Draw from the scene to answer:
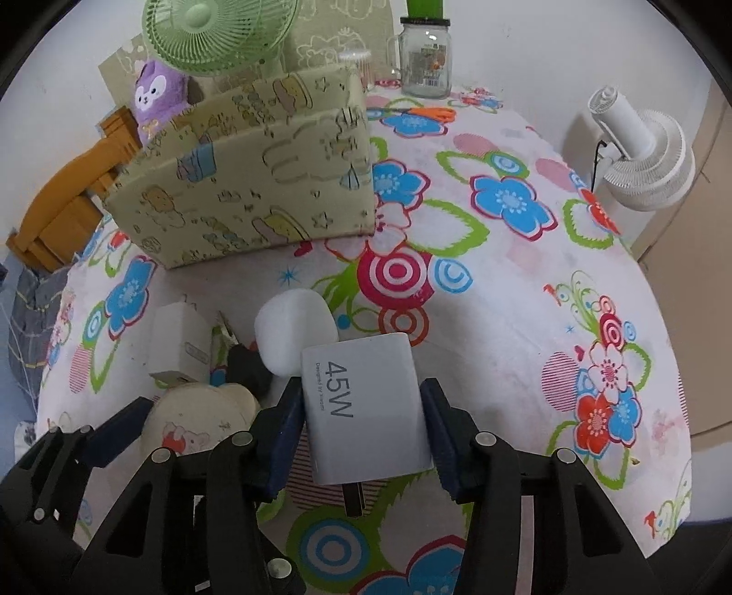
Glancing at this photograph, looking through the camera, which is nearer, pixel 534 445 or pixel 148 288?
pixel 534 445

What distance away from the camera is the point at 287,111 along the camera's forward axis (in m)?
0.220

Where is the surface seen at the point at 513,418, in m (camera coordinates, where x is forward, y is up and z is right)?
(0.131, -0.057, 0.082)

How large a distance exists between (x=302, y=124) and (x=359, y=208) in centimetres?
6.8

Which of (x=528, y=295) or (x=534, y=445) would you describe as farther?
(x=528, y=295)

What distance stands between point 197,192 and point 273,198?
0.050 meters

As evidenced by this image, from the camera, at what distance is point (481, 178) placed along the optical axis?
222mm

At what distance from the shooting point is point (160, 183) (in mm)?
126

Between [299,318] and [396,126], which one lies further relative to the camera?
[396,126]

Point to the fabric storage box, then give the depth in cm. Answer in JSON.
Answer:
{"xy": [246, 183], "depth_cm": 14.2}

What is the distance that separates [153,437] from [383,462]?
0.409ft

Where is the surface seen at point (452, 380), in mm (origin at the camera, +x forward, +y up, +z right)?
(146, -36, 48)

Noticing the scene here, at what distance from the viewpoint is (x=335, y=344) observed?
11.1 cm

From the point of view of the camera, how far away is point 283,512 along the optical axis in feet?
0.395

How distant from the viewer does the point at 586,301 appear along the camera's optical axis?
156mm

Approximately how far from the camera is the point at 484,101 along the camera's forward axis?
1.052 ft

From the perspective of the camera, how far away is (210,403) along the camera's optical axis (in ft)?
0.401

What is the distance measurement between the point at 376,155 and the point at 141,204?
217 mm
